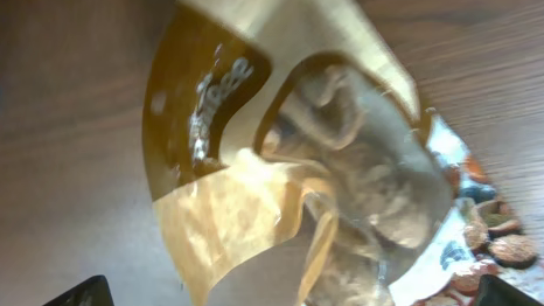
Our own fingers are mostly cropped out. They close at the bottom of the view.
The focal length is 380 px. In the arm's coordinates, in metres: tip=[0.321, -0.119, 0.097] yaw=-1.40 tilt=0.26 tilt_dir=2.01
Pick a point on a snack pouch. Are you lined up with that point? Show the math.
Snack pouch: pixel (294, 132)
Where the gripper would land: (342, 161)
Error right in the image ~ -0.020 m
Error up in the image ~ 0.011 m
Image right, in the arm's axes = (cos(yaw), sin(yaw)) = (cos(-1.40), sin(-1.40)) = (0.170, -0.985)
Image up, in the arm's axes = (-sin(yaw), cos(yaw)) = (0.985, 0.170)
Move = error right * image right + error up * image up = -0.020 * (0.170, -0.985) + 0.011 * (0.985, 0.170) = (0.007, 0.022) m
Goal = tip + move = (0.321, -0.119) + (0.007, 0.022) = (0.328, -0.097) m
Distance to move = sqrt(0.007**2 + 0.022**2) = 0.023 m
Lined up (within 0.02 m)? 0.023 >= 0.02, so no
